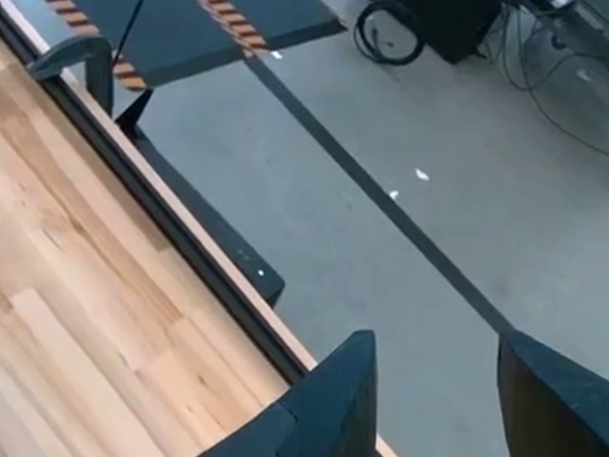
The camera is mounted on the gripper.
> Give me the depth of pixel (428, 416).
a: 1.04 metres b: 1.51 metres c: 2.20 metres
b
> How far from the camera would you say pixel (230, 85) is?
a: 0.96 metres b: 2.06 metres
b
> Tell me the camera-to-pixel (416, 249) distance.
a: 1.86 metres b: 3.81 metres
a
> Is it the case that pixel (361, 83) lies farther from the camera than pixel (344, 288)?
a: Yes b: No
a
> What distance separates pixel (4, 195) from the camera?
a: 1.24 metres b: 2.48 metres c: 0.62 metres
c
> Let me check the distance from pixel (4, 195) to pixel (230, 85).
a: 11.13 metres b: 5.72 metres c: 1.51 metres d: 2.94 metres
c
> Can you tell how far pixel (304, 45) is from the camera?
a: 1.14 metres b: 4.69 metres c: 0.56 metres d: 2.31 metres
d
